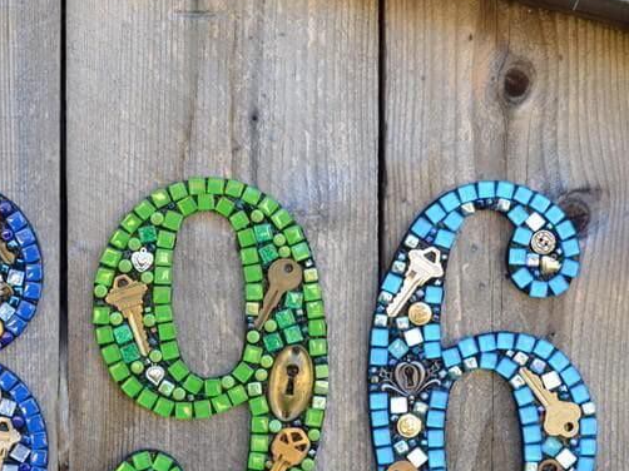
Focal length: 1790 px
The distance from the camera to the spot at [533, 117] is 119.7 centimeters.
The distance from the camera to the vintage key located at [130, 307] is 118.4 centimeters.
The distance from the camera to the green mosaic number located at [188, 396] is 119.0 centimeters.
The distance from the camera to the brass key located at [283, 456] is 118.8 centimeters.
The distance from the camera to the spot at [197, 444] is 119.9 centimeters.
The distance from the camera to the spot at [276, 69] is 119.2 centimeters.
